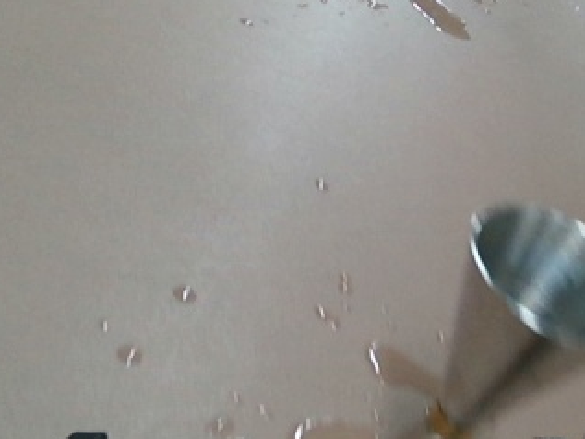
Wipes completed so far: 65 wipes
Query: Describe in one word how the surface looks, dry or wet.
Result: Wet
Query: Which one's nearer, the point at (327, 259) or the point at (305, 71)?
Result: The point at (327, 259)
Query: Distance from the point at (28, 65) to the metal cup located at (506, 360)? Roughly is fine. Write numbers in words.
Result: Three hundred eight millimetres
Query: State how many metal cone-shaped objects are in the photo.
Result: There is one metal cone-shaped object.
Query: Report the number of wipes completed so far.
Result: 65 wipes have been completed so far.
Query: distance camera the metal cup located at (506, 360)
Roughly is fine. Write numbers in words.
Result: One hundred sixty-nine millimetres
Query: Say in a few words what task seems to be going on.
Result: Possibly pouring or handling liquid
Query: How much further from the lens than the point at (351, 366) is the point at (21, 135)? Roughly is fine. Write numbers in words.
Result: Fifty-one millimetres
